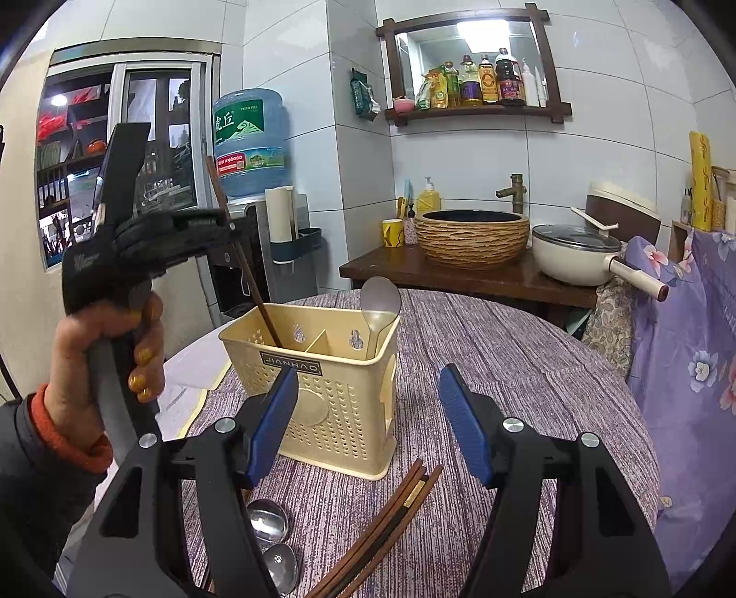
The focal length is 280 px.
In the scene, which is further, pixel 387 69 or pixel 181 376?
pixel 387 69

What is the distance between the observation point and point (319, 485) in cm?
22.7

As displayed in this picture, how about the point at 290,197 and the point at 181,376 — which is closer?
the point at 181,376

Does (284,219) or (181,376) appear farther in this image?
(284,219)

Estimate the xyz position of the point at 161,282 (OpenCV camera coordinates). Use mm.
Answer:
(-741, -52, 814)

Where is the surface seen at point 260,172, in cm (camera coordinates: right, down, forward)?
(-35.2, -40.5, 81.1)

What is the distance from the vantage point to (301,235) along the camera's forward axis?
87.0 centimetres

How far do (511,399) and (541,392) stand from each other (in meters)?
0.05

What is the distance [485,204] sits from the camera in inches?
40.21

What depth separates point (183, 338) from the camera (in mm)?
905

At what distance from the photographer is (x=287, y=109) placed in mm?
851

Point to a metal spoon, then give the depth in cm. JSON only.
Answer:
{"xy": [380, 304], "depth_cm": 22.1}

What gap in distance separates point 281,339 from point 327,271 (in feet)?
2.58

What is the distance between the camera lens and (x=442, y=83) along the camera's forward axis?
829 millimetres

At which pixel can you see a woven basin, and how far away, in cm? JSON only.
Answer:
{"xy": [474, 237], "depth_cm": 70.4}

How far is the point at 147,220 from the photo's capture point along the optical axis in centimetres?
10.9

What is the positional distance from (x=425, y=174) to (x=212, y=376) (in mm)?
1073

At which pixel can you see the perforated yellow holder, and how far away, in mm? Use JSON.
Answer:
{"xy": [331, 396], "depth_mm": 195}

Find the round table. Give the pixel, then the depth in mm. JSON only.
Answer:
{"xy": [529, 368], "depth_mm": 358}

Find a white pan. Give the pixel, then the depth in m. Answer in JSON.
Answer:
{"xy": [575, 255], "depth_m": 0.542}

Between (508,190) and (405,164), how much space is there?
47.2 centimetres

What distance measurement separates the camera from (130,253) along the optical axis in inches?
4.09

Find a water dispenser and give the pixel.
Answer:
(251, 193)
